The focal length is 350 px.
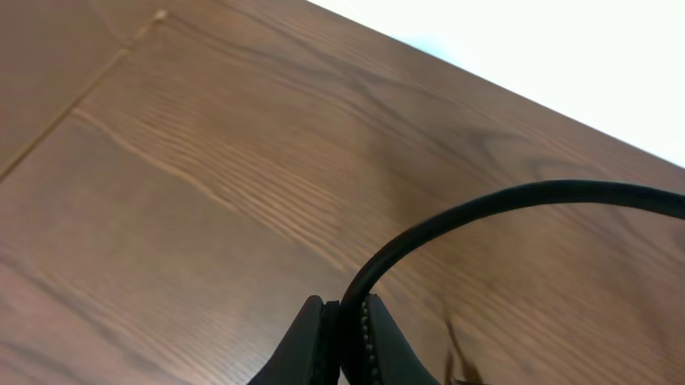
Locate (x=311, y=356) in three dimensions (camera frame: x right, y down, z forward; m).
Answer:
(-0.006, 0.030, 0.064)

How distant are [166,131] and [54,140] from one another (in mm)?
153

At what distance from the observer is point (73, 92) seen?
498mm

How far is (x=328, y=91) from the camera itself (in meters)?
0.511

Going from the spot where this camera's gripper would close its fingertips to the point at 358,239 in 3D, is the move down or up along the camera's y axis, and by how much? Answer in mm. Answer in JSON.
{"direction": "down", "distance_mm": 24}

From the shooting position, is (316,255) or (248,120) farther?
(248,120)

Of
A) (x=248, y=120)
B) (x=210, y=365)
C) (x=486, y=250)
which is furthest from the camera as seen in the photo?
(x=248, y=120)

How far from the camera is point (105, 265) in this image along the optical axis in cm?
41.9

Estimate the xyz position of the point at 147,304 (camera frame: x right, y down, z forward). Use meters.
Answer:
(-0.233, 0.131, 0.405)

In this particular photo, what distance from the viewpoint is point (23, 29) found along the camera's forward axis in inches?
16.95

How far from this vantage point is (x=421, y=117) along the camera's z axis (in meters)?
0.500

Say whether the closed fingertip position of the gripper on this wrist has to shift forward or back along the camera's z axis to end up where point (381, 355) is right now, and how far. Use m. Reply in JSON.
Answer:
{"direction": "back", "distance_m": 0.031}

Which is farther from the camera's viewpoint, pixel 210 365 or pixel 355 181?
pixel 355 181

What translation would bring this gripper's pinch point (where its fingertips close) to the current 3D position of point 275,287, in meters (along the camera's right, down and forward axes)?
(-0.082, 0.079, 0.320)

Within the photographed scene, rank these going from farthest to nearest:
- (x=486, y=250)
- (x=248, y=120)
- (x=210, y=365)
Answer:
(x=248, y=120), (x=486, y=250), (x=210, y=365)

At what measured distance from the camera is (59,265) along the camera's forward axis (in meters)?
0.418

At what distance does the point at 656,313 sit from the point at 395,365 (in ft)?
1.711

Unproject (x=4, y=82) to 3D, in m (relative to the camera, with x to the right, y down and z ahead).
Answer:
(-0.437, -0.142, 0.443)

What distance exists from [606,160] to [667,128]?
0.241 ft

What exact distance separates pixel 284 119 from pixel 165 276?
0.255m

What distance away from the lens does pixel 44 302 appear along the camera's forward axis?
15.88 inches

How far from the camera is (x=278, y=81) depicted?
1.691ft

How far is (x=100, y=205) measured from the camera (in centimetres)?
44.5

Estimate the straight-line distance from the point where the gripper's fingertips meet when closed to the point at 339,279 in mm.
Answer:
333

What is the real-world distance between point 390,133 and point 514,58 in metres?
0.195

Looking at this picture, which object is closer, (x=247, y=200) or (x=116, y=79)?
(x=247, y=200)

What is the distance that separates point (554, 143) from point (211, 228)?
48.2 cm
